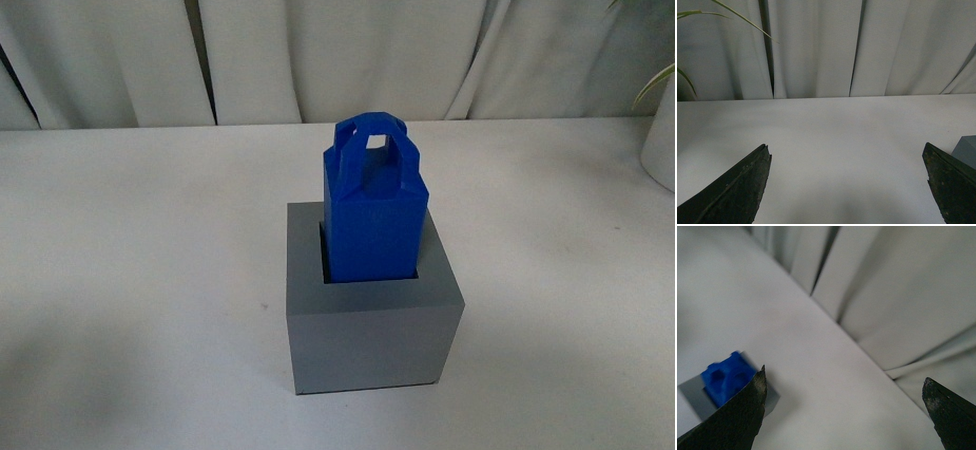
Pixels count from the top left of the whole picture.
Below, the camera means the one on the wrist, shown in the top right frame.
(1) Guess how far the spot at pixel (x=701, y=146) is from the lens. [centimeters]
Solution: It's roughly 35.5 cm from the lens.
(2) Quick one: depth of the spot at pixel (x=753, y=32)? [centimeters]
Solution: Depth: 39.4 cm.
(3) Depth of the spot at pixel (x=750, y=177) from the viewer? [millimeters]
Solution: The spot at pixel (x=750, y=177) sits about 78 mm away.
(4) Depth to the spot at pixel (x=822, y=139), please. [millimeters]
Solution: Around 386 mm.
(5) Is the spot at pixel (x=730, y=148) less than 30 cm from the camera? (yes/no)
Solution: No.
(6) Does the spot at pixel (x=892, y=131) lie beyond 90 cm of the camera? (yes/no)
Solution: No.
